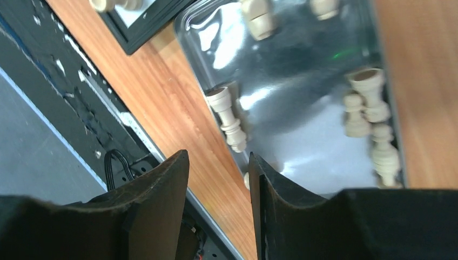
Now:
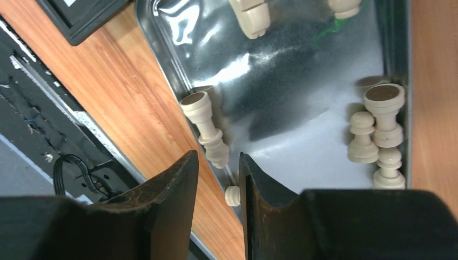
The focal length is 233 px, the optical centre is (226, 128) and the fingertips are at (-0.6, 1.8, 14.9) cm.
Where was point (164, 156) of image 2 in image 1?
[192, 148]
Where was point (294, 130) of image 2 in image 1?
[300, 116]
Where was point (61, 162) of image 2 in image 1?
[110, 156]
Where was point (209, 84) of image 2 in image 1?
[229, 81]
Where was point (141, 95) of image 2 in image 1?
[175, 94]
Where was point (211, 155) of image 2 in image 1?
[231, 140]
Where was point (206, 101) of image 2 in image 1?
[226, 93]
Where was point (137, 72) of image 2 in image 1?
[173, 76]
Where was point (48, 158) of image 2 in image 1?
[97, 155]
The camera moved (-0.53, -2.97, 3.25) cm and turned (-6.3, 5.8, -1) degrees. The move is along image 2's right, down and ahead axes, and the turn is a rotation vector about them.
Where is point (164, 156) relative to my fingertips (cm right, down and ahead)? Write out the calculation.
In image 1: (192, 148)
Lens distortion: small
Without the rotation = (192, 148) rotated by (6.3, -5.8, 1) degrees = (167, 122)
Disparity in y = 122 - 156 = -34 px
Pixels from centre = 122 - 128 = -6 px
Depth = (focal length * move down - pixels from centre * move ahead) / disparity = (233 * (-2.97) - (-6) * 3.25) / (-34) = (-692.01 - (-19.5)) / (-34) = -672.51 / (-34) = 19.8 cm
Right of the camera = (x - centre x) * depth / focal length = (164 - 226) * 19.8 / 233 = -5.3 cm
Down from the camera = (y - centre y) * depth / focal length = (156 - 128) * 19.8 / 233 = 2.4 cm
From the fingertips = (right, down, depth) - fingertips = (-5.3, 2.4, 19.8) - (-0.6, 1.8, 14.9) = (-4.7, 0.6, 4.9) cm
Is that point where the fingertips would close? no
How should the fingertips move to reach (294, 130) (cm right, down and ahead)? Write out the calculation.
In image 1: (300, 116)
Lens distortion: small
Without the rotation = (300, 116) rotated by (6.3, -5.8, 1) degrees = (276, 92)
Disparity in y = 92 - 130 = -38 px
Pixels from centre = 92 - 128 = -36 px
Depth = (focal length * move down - pixels from centre * move ahead) / disparity = (233 * (-2.97) - (-36) * 3.25) / (-38) = (-692.01 - (-117)) / (-38) = -575.01 / (-38) = 15.1 cm
Right of the camera = (x - centre x) * depth / focal length = (294 - 226) * 15.1 / 233 = 4.4 cm
Down from the camera = (y - centre y) * depth / focal length = (130 - 128) * 15.1 / 233 = 0.1 cm
From the fingertips = (right, down, depth) - fingertips = (4.4, 0.1, 15.1) - (-0.6, 1.8, 14.9) = (5.0, -1.7, 0.2) cm
Is that point where the fingertips would close? maybe
